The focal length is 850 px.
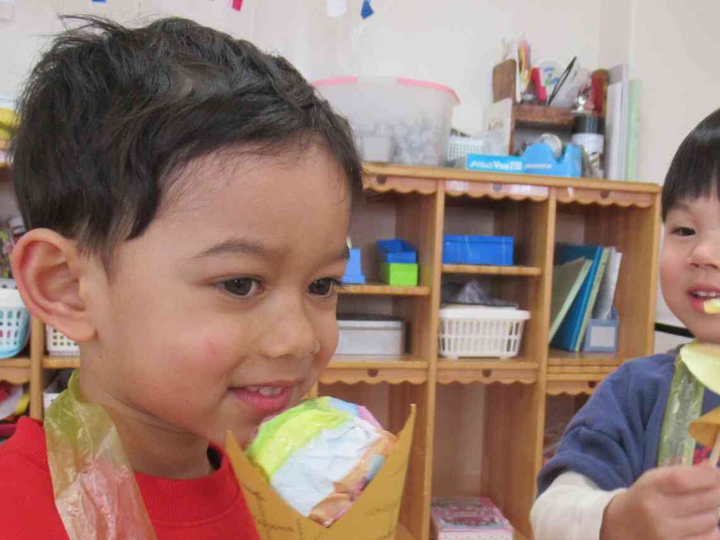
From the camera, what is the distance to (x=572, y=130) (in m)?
2.86

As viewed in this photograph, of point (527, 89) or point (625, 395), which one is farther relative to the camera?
point (527, 89)

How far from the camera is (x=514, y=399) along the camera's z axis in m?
2.77

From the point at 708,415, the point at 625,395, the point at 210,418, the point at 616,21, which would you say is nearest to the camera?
the point at 708,415

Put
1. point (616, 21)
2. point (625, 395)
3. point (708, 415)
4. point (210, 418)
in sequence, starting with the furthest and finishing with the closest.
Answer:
1. point (616, 21)
2. point (625, 395)
3. point (210, 418)
4. point (708, 415)

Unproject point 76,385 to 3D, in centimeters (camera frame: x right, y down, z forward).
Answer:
(-24, 10, 73)

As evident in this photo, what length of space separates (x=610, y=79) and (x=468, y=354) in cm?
108

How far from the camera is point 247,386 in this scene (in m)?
0.65

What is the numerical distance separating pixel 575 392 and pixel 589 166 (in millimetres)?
747

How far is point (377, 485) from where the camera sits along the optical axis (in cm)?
61

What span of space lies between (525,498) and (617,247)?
0.89m

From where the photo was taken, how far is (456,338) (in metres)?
2.55

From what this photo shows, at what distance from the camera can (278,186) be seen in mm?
646

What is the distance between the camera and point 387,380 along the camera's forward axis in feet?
8.14

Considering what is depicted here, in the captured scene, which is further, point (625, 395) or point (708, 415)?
point (625, 395)

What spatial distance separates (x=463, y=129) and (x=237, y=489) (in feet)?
7.77

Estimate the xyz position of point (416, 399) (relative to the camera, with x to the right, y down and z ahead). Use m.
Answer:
(0.18, 0.41, 2.68)

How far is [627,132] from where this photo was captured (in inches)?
108

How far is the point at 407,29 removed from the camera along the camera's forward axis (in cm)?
292

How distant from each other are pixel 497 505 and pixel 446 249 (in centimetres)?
95

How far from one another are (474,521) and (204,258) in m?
2.21

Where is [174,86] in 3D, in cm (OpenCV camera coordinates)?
(-14, -14, 68)
